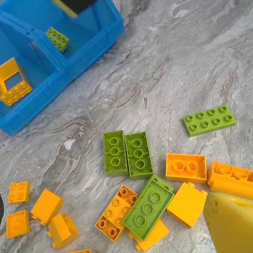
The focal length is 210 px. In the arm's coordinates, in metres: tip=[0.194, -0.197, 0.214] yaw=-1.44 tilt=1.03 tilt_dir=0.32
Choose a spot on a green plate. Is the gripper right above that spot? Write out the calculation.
Green plate: pixel (209, 120)
Going straight down, the gripper lands at: (146, 234)
Error right in the image ≈ 0.104 m
Error up in the image ≈ 0.147 m
Image right, in the arm's axes = (cos(yaw), sin(yaw)) = (cos(-1.44), sin(-1.44)) = (0.130, -0.991)
Image up, in the arm's axes = (-sin(yaw), cos(yaw)) = (0.991, 0.130)
Move = error right × image right + error up × image up = 0.104 × (0.130, -0.991) + 0.147 × (0.991, 0.130) = (0.159, -0.084) m
Goal = tip + move = (0.194, -0.197) + (0.159, -0.084) = (0.353, -0.281) m
Length of the move = √(0.159² + (-0.084)²) = 0.180 m
Lined up (within 0.02 m)? 0.180 ≥ 0.02, so no
